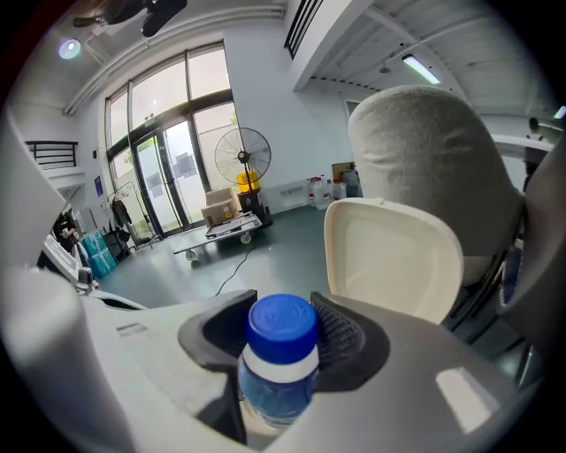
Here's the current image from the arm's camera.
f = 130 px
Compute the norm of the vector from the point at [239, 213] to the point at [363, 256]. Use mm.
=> 2820 mm.
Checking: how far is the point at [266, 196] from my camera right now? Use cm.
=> 248.2 cm.
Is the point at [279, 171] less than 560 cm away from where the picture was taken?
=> Yes.
